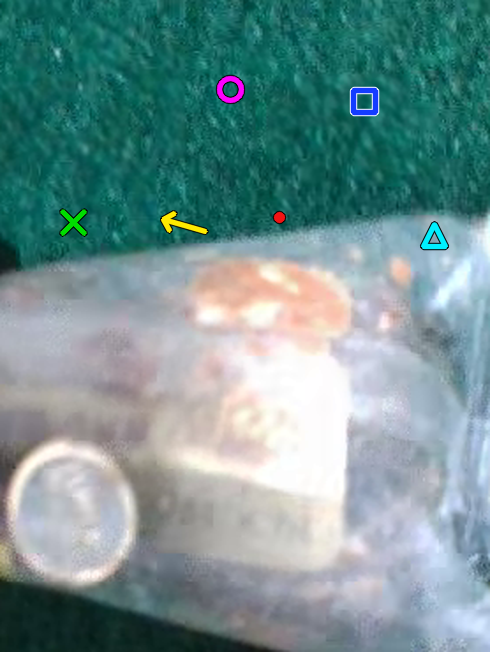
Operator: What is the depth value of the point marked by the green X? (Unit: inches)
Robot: 6.7
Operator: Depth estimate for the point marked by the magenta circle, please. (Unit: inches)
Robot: 6.5
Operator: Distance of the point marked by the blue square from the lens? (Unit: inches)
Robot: 6.2
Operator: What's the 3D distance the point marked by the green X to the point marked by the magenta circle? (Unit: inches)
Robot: 1.3
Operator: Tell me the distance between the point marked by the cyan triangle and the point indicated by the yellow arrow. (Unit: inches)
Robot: 1.7
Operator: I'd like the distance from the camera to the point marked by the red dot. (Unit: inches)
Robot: 6.2
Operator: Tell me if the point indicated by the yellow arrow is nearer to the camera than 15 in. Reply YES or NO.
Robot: YES
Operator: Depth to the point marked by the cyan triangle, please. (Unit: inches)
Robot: 5.7
